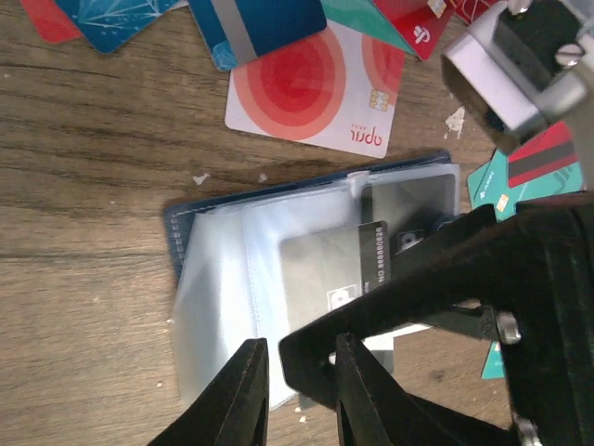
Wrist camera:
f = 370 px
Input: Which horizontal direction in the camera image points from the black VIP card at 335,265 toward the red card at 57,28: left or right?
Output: left
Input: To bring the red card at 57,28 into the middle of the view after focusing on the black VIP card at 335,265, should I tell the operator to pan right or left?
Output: left
